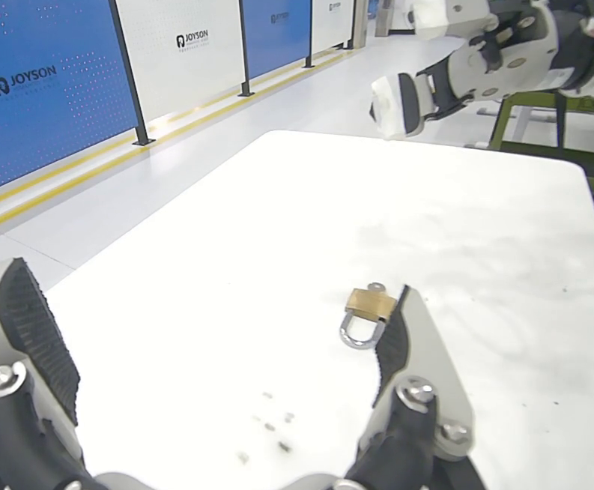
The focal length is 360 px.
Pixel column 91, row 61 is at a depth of 209 cm.
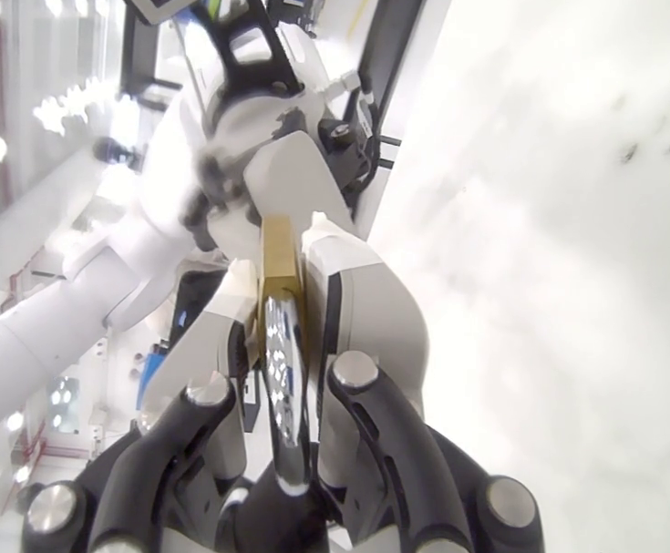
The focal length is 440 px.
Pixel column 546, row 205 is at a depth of 29 cm.
